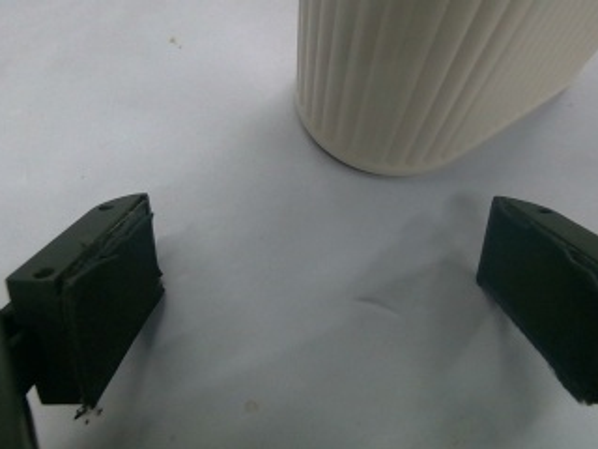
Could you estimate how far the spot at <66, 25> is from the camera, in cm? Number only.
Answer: 13.5
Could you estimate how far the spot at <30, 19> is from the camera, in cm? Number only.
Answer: 13.6
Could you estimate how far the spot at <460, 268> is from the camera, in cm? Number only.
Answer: 10.5
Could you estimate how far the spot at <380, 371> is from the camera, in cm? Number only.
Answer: 9.5
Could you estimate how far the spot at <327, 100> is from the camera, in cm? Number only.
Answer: 10.0
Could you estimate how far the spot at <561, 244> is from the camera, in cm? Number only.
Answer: 7.1
